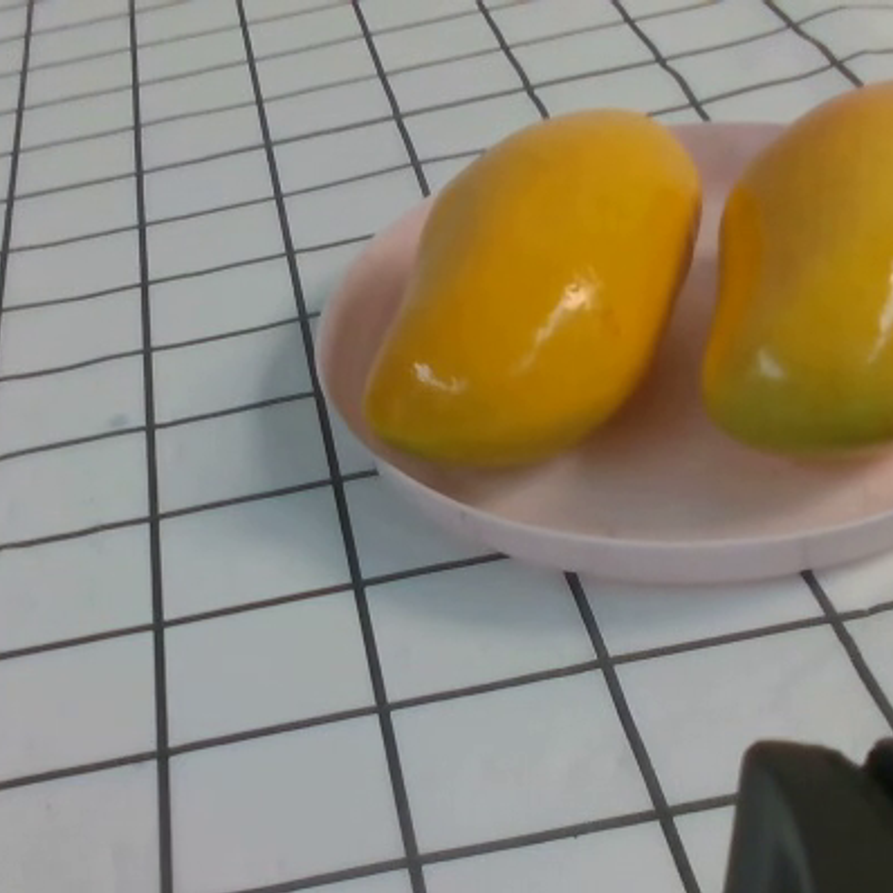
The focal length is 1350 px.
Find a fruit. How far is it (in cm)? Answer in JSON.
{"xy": [557, 245], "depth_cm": 30.4}
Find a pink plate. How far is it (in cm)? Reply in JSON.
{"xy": [660, 499], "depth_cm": 31.6}
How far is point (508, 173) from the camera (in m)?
0.321
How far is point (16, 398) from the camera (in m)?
0.396
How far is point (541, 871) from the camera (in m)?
0.251
